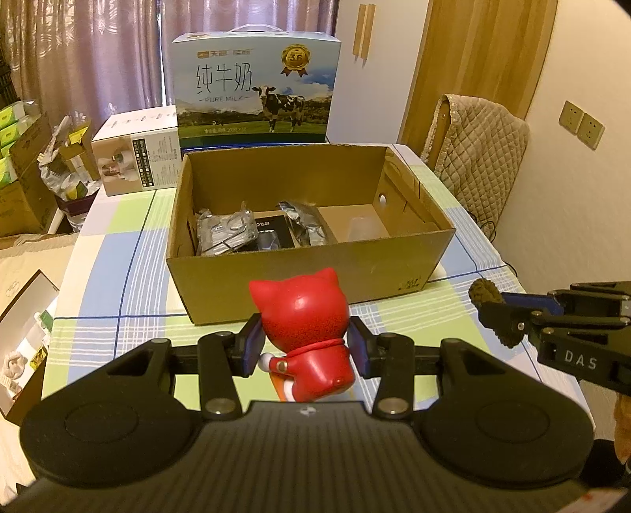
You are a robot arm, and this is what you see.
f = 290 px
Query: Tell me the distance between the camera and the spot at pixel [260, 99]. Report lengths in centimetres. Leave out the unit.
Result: 44.6
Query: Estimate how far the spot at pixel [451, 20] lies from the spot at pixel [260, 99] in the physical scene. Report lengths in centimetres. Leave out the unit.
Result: 56.3
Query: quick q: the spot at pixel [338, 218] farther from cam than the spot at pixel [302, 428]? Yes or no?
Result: yes
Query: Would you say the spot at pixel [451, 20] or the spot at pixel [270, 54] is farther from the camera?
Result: spot at pixel [451, 20]
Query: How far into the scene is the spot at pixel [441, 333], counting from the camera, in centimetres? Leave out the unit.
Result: 37.9
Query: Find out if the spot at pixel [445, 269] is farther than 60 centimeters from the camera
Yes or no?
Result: no
